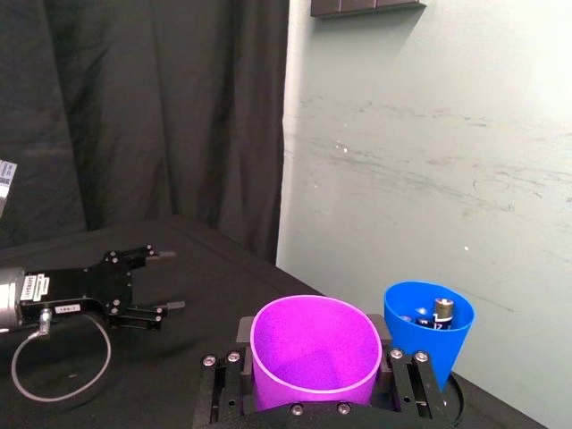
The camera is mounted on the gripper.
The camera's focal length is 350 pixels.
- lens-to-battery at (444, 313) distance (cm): 26.8
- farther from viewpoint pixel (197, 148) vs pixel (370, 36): pixel (197, 148)
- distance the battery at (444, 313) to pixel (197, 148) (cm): 73.2
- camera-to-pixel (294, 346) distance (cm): 16.4
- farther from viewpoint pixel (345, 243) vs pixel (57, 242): pixel (345, 243)
